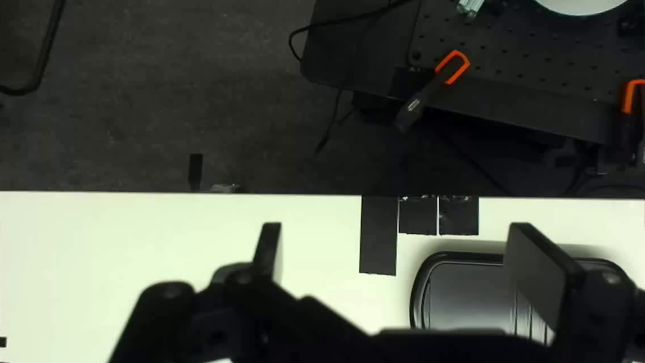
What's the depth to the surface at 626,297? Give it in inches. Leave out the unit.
4.3

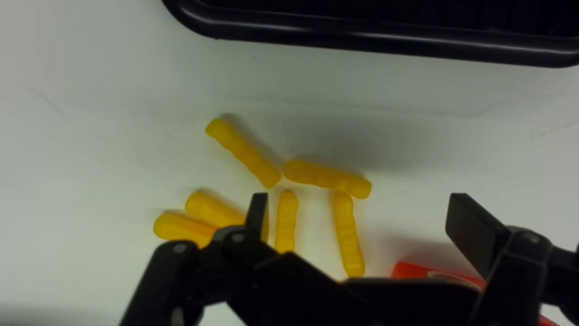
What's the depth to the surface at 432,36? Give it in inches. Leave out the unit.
6.4

